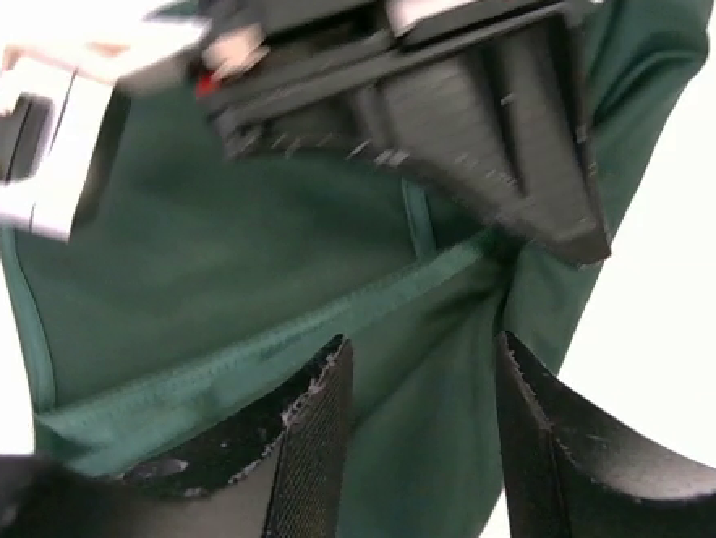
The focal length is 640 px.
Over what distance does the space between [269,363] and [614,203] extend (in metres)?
0.138

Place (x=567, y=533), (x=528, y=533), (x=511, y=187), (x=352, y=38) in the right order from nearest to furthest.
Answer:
(x=567, y=533)
(x=528, y=533)
(x=352, y=38)
(x=511, y=187)

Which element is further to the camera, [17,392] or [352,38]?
[17,392]

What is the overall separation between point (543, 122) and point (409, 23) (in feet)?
0.171

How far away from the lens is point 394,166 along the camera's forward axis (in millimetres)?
175

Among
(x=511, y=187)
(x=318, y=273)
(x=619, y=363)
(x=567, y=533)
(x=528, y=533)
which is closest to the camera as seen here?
(x=567, y=533)

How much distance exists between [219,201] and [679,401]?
18.6 cm

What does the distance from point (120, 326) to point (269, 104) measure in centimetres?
13.5

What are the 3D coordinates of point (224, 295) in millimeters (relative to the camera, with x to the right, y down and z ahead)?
(-51, 10, 251)

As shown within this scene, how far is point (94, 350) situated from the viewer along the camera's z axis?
25.3 centimetres

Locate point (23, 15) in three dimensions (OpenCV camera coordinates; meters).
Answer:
(-0.155, -0.118, 0.311)

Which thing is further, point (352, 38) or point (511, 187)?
point (511, 187)

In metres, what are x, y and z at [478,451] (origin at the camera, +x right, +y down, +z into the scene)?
(0.041, 0.061, 0.210)

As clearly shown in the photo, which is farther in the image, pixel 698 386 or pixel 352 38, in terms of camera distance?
pixel 698 386

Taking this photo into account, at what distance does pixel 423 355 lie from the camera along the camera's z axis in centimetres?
22.1

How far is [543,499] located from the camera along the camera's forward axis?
3.36 inches

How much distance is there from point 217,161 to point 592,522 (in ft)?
0.755

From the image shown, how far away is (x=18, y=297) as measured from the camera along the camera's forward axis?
0.899 ft

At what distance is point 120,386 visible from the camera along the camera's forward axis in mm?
245

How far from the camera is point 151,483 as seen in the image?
0.230 feet

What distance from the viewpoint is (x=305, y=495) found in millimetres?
92

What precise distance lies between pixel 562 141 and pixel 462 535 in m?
0.131

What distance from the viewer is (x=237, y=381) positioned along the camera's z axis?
0.785 ft
